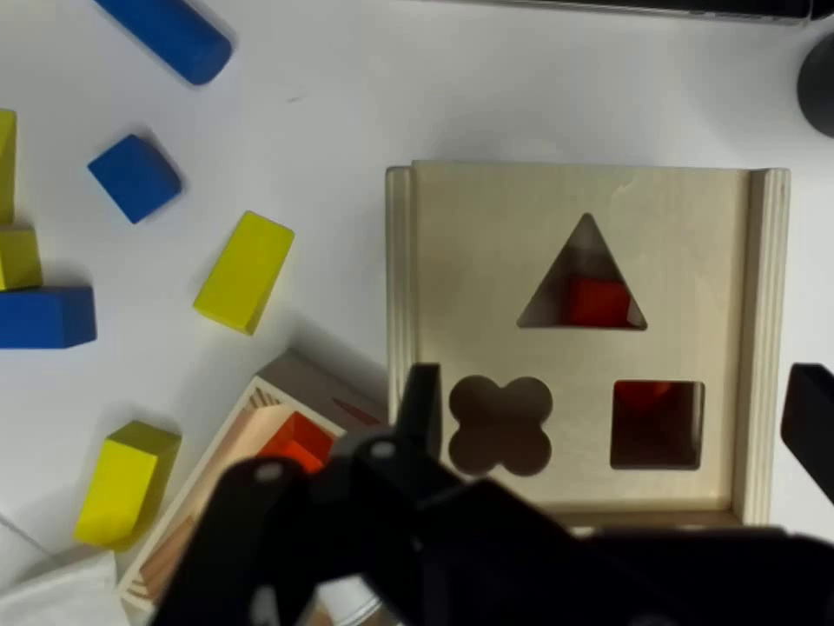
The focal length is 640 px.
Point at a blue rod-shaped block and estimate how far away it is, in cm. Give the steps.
Location: (29, 318)
Edges: (17, 290), (17, 348)
Apparent size = 348 − 290 = 58 px
Real size ≈ 2.9 cm
Depth = focal length × real size ÷ apparent size = 640 × 2.9 ÷ 58 = 32.0 cm
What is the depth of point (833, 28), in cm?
35.1
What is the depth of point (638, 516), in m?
0.240
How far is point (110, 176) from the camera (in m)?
0.328
